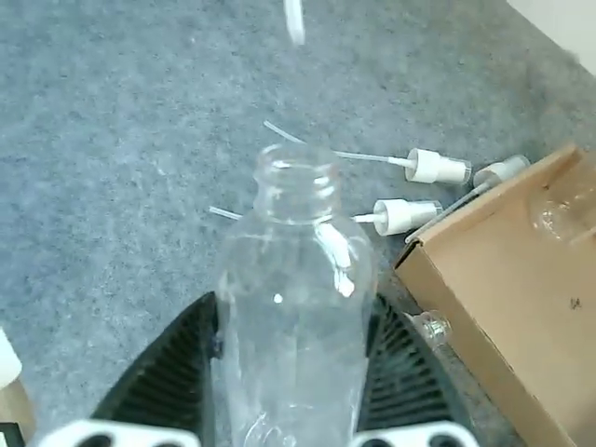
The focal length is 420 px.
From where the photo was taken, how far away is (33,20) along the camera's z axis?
324 millimetres

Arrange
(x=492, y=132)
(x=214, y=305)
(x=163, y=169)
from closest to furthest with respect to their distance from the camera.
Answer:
(x=214, y=305) < (x=163, y=169) < (x=492, y=132)

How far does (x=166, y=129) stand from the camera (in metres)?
0.292

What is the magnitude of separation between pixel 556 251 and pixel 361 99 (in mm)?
180

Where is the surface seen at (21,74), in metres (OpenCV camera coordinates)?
(-0.203, -0.106, 0.297)

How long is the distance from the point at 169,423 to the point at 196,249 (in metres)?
0.179

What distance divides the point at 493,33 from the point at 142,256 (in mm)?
375

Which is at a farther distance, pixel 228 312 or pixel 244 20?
pixel 244 20

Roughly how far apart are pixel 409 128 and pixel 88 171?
0.230 m

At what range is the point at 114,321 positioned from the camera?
0.225 meters

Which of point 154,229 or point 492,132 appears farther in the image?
point 492,132

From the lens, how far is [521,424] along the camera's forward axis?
0.220 meters

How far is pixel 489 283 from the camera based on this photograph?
0.882 feet

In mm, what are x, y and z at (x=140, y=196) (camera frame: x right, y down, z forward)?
(-106, -17, 264)

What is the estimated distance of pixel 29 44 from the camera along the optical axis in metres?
0.312

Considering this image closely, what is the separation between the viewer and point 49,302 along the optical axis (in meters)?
0.225

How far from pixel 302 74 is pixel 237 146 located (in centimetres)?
9.1

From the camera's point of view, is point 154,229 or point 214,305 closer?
point 214,305

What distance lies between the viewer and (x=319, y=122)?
317mm

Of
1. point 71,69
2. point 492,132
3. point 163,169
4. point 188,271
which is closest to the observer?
point 188,271

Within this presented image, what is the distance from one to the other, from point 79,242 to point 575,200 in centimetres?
32.3

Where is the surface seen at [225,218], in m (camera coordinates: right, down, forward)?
(-0.052, -0.003, 0.266)

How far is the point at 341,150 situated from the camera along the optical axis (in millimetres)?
307
